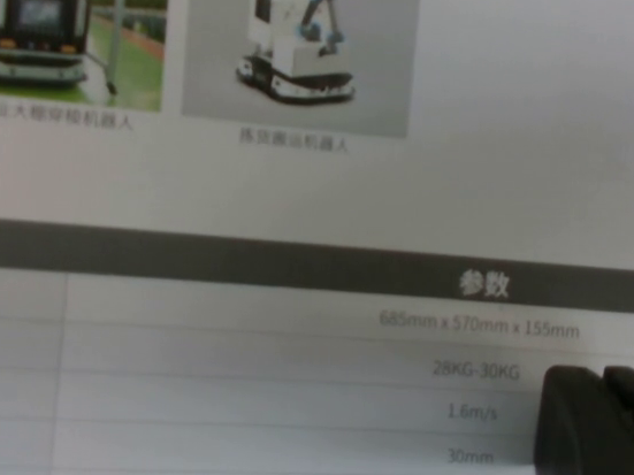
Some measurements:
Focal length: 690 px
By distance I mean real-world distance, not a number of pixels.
| d(the point at x=432, y=30, the point at x=458, y=17) | 5 mm |
| the point at x=395, y=159 range from camera | 118 mm |
| camera depth of the point at x=532, y=28 | 121 mm |
| camera-to-point at x=98, y=392 distance | 111 mm |
| the point at x=336, y=267 camera distance | 116 mm |
| the point at x=432, y=30 camera range | 119 mm |
| the point at x=458, y=17 depth (from camera) | 120 mm |
